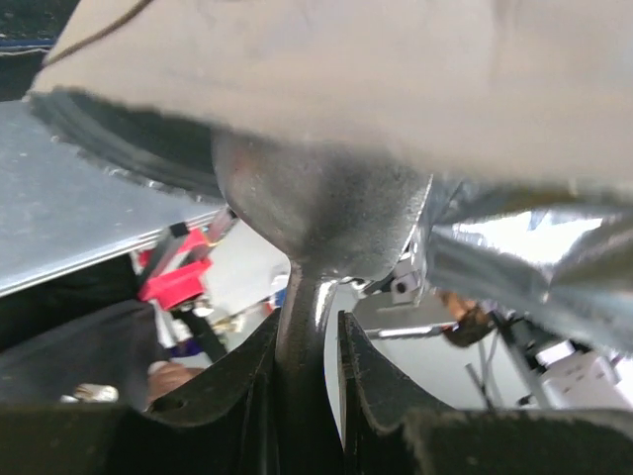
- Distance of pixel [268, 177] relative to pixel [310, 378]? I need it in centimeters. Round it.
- The distance is about 5cm.
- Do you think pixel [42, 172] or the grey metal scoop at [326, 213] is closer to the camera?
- I'd say the grey metal scoop at [326, 213].
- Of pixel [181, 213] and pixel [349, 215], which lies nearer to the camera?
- Closer: pixel [349, 215]
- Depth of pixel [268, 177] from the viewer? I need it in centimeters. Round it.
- Pixel [268, 177] sits about 9cm away.
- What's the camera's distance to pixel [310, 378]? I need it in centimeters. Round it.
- 10cm, roughly.
